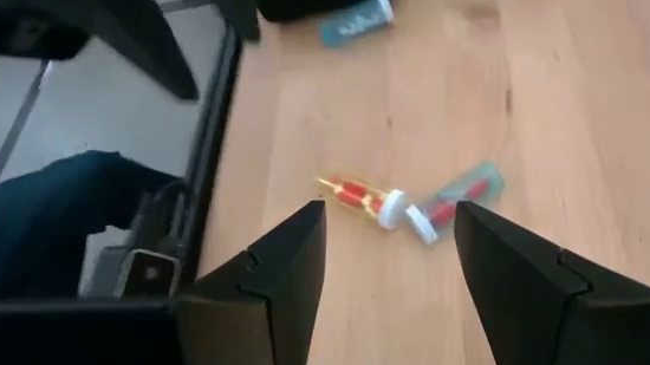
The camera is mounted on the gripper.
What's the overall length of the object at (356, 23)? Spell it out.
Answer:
Seven centimetres.
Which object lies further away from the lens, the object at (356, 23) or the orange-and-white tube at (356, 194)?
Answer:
The object at (356, 23).
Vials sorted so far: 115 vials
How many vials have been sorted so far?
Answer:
So far, 115 vials have been sorted.
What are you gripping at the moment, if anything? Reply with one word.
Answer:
Nothing
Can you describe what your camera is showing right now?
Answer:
Two small see-through containers with red contents and white caps lie on a light wooden surface in front of my dark gripper fingers, with another robot part and a blue item near the top.
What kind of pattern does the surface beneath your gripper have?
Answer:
Light wood grain
